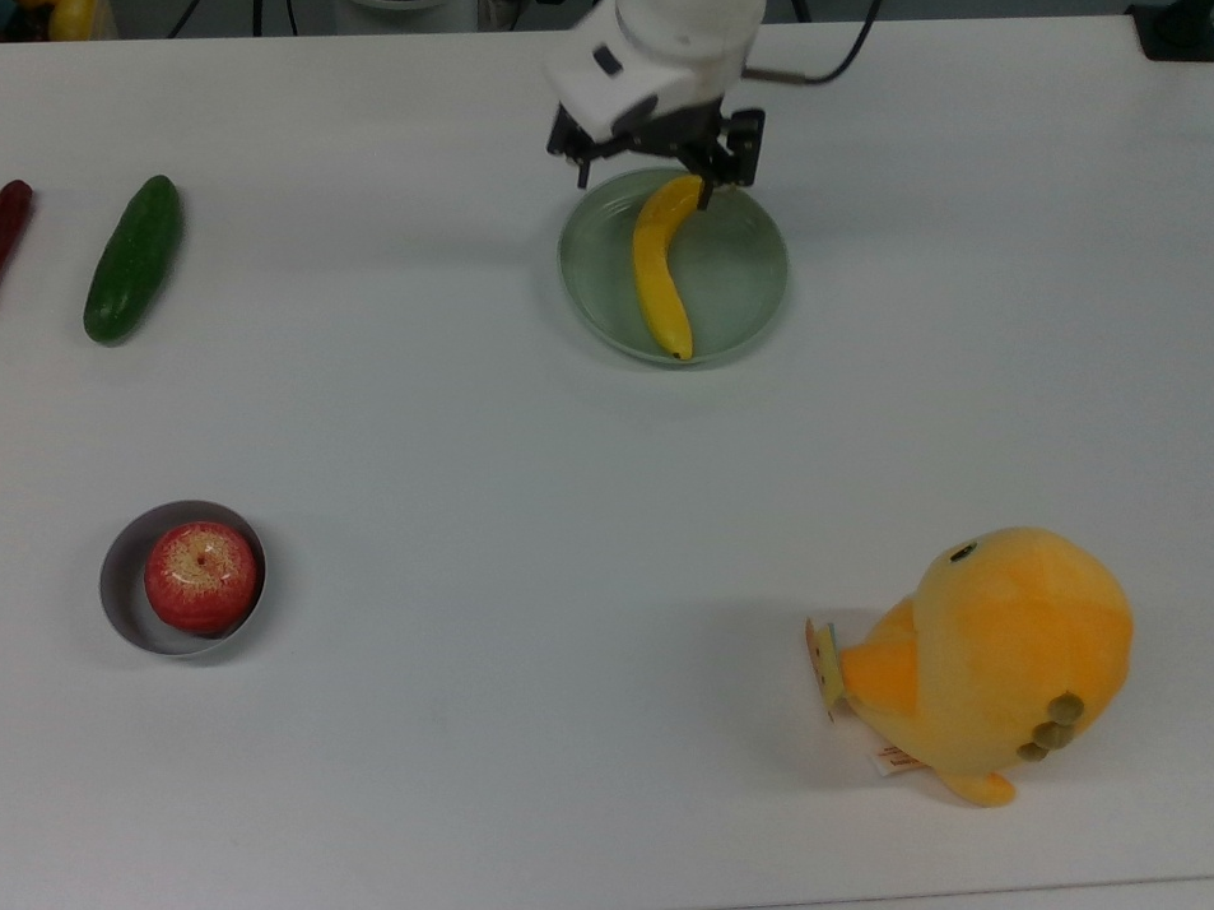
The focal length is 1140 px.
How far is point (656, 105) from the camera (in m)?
0.69
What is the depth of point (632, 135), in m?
0.78
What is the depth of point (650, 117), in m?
0.73
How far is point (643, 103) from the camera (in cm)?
68.1
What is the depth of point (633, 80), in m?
0.67
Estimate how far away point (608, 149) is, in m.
0.81
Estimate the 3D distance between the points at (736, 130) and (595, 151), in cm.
10.3
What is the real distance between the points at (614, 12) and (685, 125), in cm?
9.5
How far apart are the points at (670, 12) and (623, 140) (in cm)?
15.7
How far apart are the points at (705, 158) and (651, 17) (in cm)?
17.5
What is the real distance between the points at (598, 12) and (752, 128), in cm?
15.5
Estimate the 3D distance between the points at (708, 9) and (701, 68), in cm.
4.7
